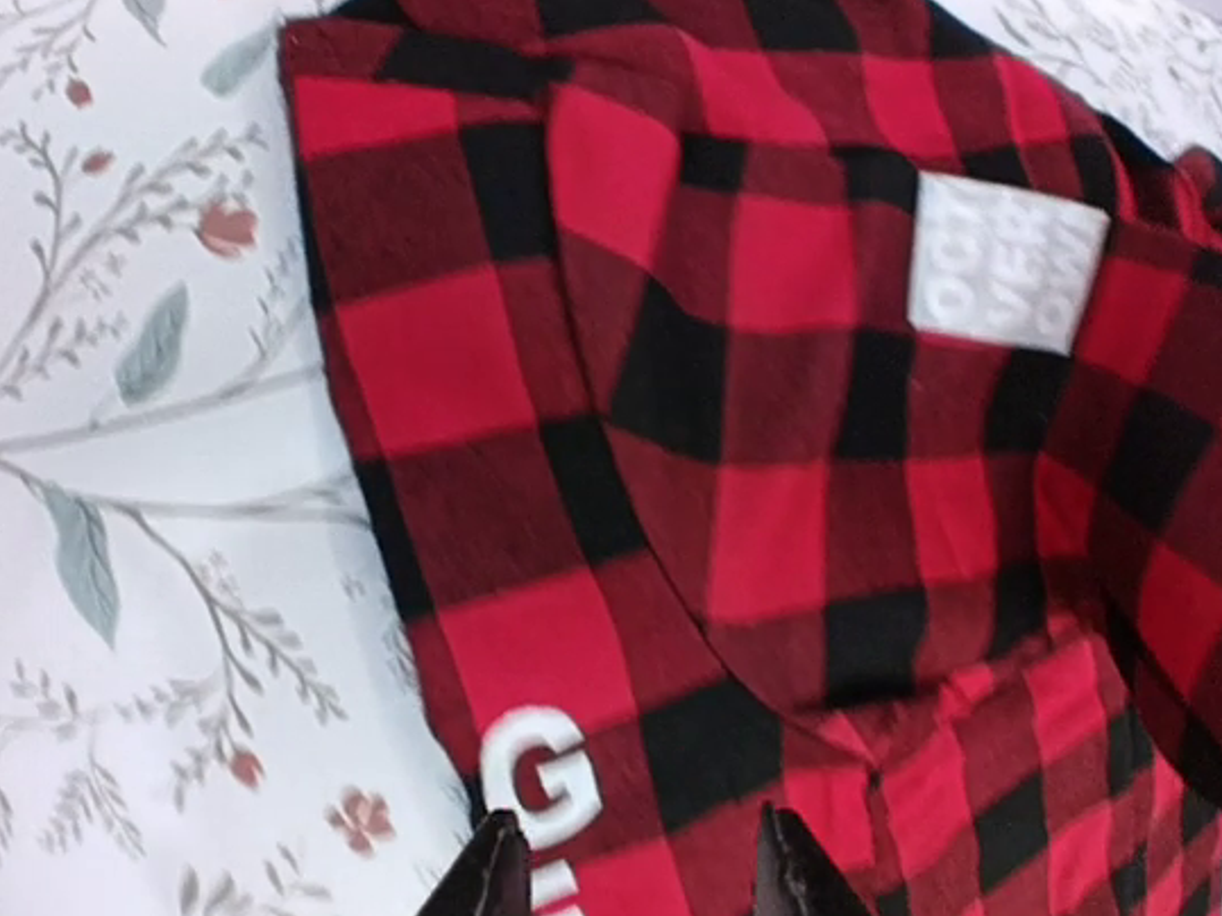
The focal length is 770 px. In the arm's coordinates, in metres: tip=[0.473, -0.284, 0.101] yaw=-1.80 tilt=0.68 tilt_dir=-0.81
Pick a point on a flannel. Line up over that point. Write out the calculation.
Flannel: at (742, 540)
Going straight down, the gripper lands at: (501, 712)
Gap right in the image: about 0.063 m
Gap up in the image: about 0.039 m
Image right, in the arm's axes = (cos(yaw), sin(yaw)) = (cos(-1.80), sin(-1.80)) = (-0.227, -0.974)
Image up, in the arm's axes = (-sin(yaw), cos(yaw)) = (0.974, -0.227)
Move = gap right * image right + gap up * image up = 0.063 * (-0.227, -0.974) + 0.039 * (0.974, -0.227) = (0.024, -0.070) m
New position = tip + move = (0.473, -0.284) + (0.024, -0.070) = (0.497, -0.354) m
Distance to move = sqrt(0.024^2 + (-0.070)^2) = 0.074 m
Lined up to begin with (within 0.02 m)? 0.074 >= 0.02, so no
